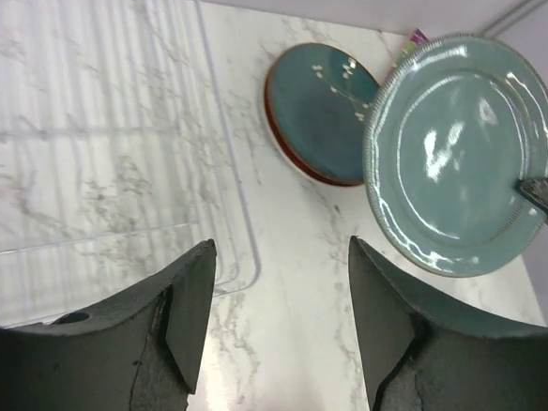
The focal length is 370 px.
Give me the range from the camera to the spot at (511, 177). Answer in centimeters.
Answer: 35.2 cm
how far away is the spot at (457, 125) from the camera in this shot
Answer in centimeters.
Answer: 32.9 cm
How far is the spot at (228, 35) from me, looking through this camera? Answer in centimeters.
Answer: 51.2 cm
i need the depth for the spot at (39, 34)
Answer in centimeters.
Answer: 39.8 cm
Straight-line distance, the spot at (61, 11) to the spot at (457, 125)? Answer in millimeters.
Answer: 440 mm
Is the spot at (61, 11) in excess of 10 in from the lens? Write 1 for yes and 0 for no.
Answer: 1
